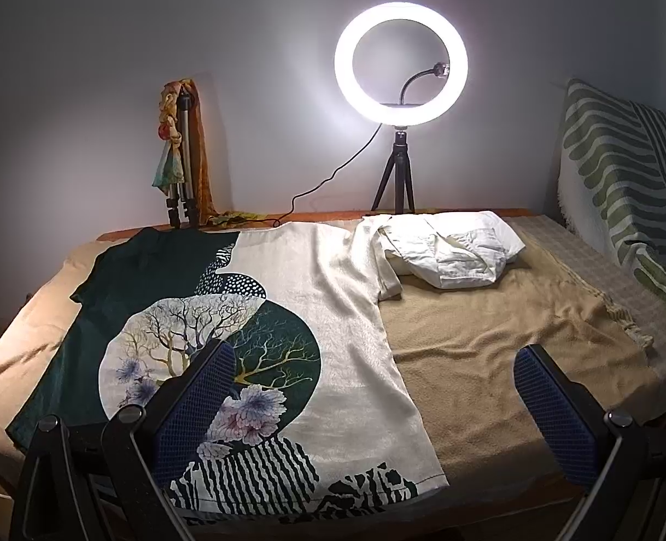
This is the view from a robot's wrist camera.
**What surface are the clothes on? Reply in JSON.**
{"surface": "flat surface covered with a tan cloth"}

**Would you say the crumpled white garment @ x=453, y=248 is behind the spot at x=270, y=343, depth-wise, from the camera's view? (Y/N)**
Y

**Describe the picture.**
Two gripper fingers face a patterned green and white shirt and a bundled white garment on a tan cloth, with a lit ring light on a tripod behind them.

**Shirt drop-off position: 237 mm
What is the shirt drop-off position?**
The shirt drop-off position is 237 mm.

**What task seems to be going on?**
Folding or arranging clothes

